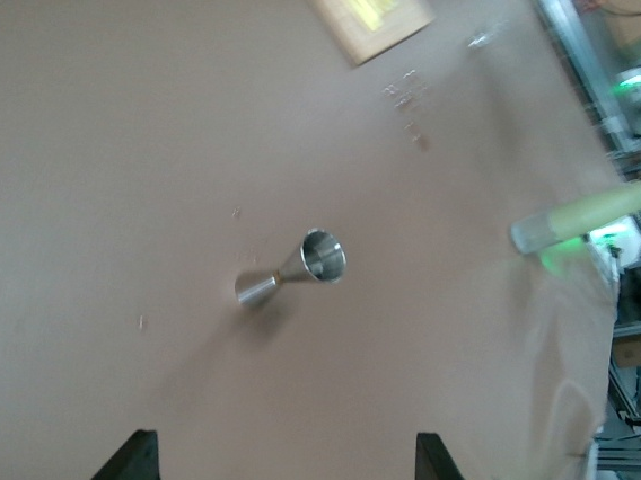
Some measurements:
<question>In the photo, does the metal jigger appear to the left of the hand?
[A] No [B] Yes</question>
<answer>A</answer>
<question>Vertically, in the tool's frame, how far is it from the tool tip's line to the metal jigger?
[A] 5.6 centimeters up [B] 5.6 centimeters down</question>
<answer>A</answer>
<question>Along the gripper's pointing direction, would the metal jigger lie beyond a 12 centimeters advance?
[A] No [B] Yes</question>
<answer>B</answer>
